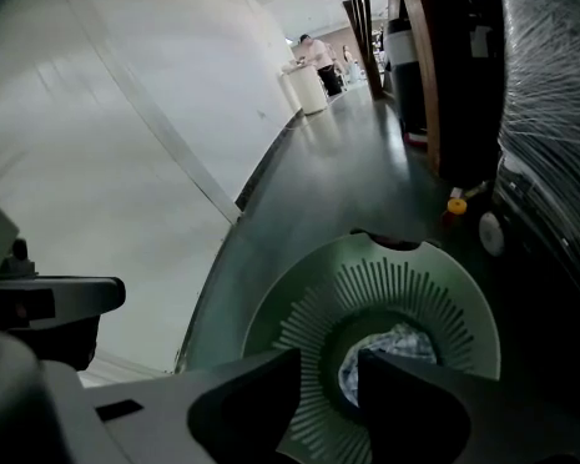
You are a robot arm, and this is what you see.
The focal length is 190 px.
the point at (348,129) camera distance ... 162 cm.
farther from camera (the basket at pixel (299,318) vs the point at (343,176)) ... The point at (343,176).
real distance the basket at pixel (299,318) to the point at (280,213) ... 79 cm.
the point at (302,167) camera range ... 139 cm.
